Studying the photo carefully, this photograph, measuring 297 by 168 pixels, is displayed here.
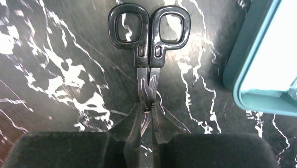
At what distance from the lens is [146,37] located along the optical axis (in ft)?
0.393

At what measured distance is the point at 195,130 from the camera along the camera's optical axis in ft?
0.566

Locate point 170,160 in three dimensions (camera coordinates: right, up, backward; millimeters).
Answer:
(5, -17, -34)

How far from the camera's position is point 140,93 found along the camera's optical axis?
5.51 inches

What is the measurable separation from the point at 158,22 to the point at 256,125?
16.2 centimetres

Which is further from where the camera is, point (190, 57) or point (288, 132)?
point (288, 132)

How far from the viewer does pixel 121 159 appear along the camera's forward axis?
1.71 inches

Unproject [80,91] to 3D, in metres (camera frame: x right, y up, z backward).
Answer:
(-0.062, -0.007, -0.141)

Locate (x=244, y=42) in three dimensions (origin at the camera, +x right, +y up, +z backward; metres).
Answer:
(0.074, 0.032, -0.119)

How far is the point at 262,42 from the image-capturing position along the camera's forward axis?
0.106 meters

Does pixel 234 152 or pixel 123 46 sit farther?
pixel 123 46

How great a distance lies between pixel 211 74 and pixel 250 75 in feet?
0.113

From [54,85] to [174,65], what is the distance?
0.108m

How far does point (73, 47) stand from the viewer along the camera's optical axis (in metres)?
0.124

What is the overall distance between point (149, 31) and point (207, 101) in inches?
3.59

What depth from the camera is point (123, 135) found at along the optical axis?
0.073 m

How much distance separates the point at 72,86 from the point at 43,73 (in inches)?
0.99

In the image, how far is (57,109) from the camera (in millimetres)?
146

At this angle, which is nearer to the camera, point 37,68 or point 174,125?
point 174,125

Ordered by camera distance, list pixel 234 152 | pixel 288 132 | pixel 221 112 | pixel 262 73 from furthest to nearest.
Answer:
pixel 288 132 > pixel 221 112 > pixel 262 73 > pixel 234 152

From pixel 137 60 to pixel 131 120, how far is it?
0.169 ft

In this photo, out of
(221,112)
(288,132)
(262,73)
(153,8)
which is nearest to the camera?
(153,8)

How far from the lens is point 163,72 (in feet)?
0.458
